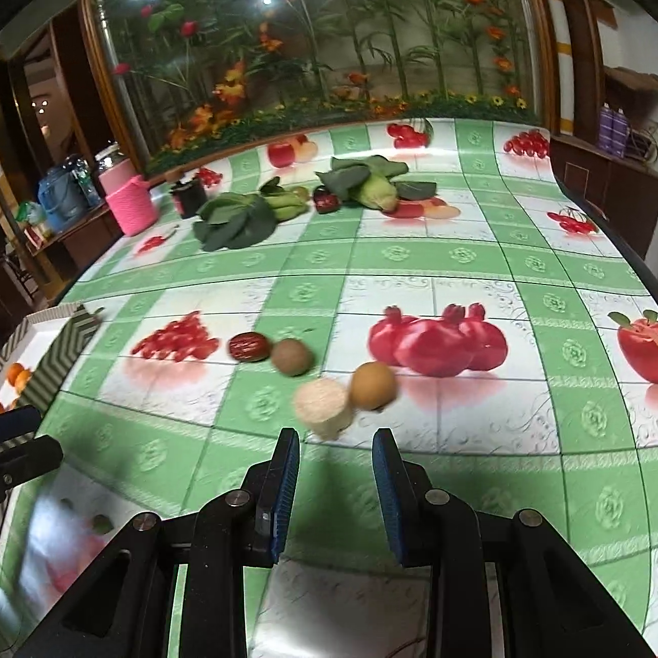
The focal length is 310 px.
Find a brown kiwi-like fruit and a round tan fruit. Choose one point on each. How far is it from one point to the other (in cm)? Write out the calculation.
Brown kiwi-like fruit: pixel (292, 357), depth: about 17.6 cm
Round tan fruit: pixel (372, 384), depth: about 15.1 cm
Gap across the image: about 4.4 cm
Depth gap = 17.6 - 15.1 = 2.5 cm
Total distance = sqrt(gap across the image^2 + depth gap^2) = sqrt(4.4^2 + 2.5^2) = 5.1 cm
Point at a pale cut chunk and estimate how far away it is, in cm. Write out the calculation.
Location: (322, 407)
Edges: (303, 384), (346, 428)
Apparent size = sqrt((346 - 303)^2 + (428 - 384)^2) = 62 px
Actual size: about 3.1 cm
Distance = focal length * actual size / apparent size = 310 * 3.1 / 62 = 15.5 cm
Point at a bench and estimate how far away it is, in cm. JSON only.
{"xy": [429, 262], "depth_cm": 23.9}
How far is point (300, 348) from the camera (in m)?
0.177
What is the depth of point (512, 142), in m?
0.327
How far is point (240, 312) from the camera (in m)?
0.237
